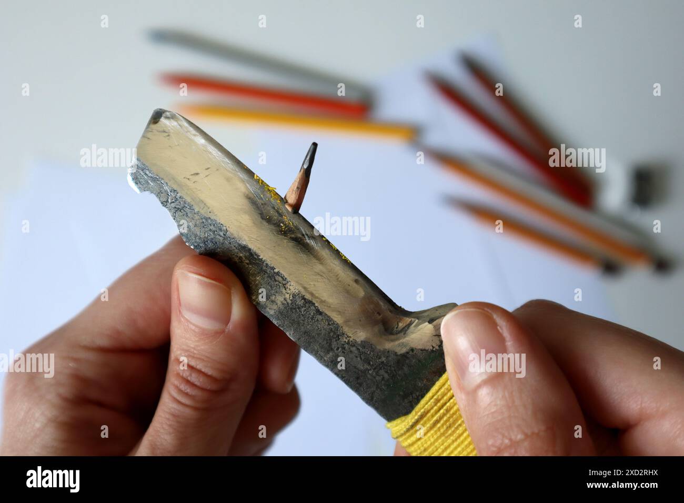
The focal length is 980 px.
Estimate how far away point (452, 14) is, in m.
0.680
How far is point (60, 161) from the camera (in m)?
0.678
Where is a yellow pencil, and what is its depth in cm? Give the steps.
Pixel: (301, 121)
Opposite edges: (180, 107), (414, 133)
Size in the image = √((414 − 180)² + (133 − 107)²) = 235 px
True size ≈ 15.7 cm
Depth = focal length × true size / size in the image = 980 × 15.7 / 235 = 65.5 cm
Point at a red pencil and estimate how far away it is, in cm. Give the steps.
Pixel: (270, 93)
Opposite edges: (161, 75), (366, 112)
Size in the image = √((366 − 161)² + (112 − 75)²) = 208 px
True size ≈ 13.8 cm
Depth = focal length × true size / size in the image = 980 × 13.8 / 208 = 65.0 cm
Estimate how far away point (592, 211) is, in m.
0.647
